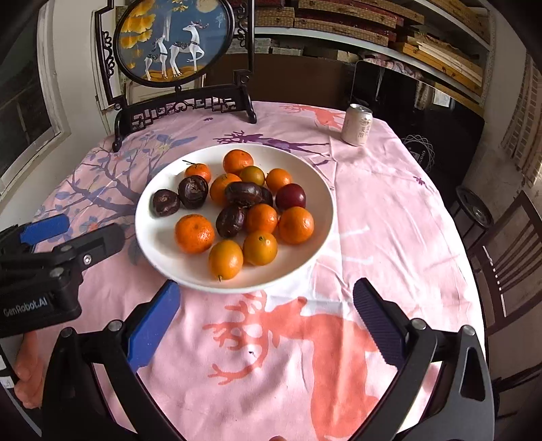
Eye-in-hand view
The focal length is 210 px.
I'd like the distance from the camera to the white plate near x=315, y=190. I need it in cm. Roughly 28.3 cm
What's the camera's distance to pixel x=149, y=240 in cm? Roughly 21.4 cm
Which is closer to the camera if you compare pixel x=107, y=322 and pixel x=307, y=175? Pixel x=107, y=322
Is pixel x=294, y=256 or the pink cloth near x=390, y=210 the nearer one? Pixel x=294, y=256
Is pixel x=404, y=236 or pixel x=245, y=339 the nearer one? Pixel x=245, y=339
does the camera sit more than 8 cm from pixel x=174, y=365 Yes
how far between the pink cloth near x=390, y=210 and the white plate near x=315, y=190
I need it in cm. Roughly 13.0 cm
